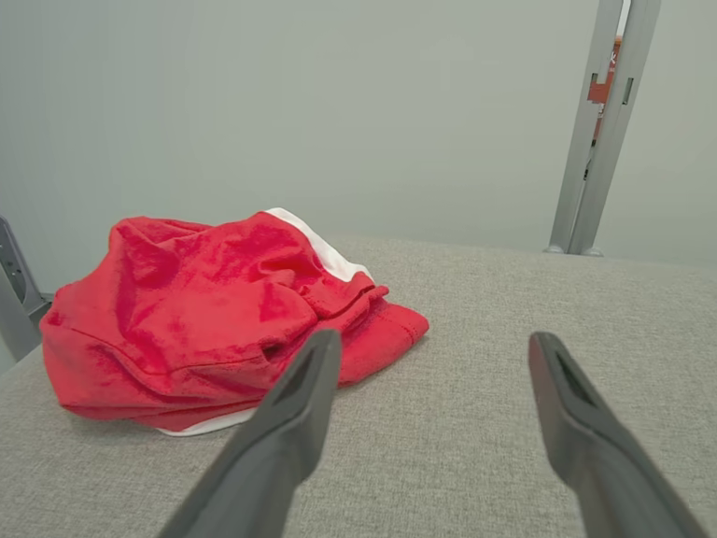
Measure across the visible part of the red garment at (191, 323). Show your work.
True size ≈ 19.7 cm
Opposite edges: (42, 334), (411, 309)
Size in pixels = sqrt((411 - 42)^2 + (334 - 309)^2) = 370 px
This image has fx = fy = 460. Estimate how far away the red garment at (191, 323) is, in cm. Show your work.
Distance from the camera = focal length * true size / size in pixels = 460 * 19.7 / 370 = 24.5 cm
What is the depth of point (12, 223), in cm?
78.2
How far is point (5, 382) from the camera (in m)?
0.282
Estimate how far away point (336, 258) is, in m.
0.349
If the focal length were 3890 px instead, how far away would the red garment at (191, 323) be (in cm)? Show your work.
Distance from the camera = focal length * true size / size in pixels = 3890 * 19.7 / 370 = 207.1 cm
